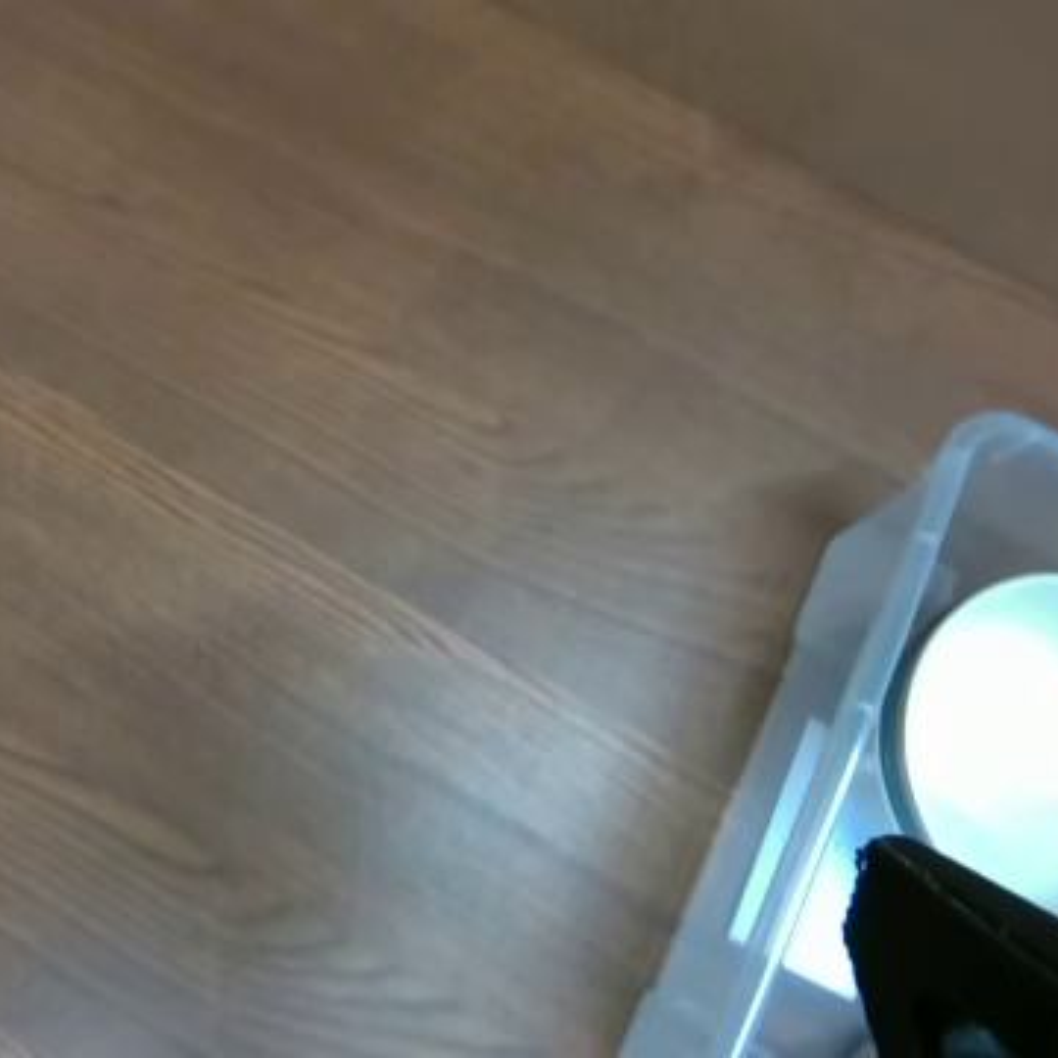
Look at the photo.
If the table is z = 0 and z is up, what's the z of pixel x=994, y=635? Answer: approx. 5.6 centimeters
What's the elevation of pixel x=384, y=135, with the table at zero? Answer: approx. 0.0 centimeters
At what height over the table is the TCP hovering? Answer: approx. 41.0 centimeters
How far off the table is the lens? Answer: approx. 51.1 centimeters
